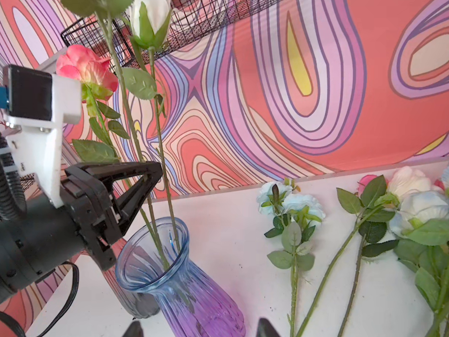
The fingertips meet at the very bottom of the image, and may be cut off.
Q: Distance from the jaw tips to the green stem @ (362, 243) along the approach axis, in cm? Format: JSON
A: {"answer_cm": 25.8}
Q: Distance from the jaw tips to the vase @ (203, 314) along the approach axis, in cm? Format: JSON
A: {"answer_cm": 16.0}
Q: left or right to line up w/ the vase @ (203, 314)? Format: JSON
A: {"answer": "right"}
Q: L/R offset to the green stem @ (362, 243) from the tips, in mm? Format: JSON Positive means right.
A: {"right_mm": 277}
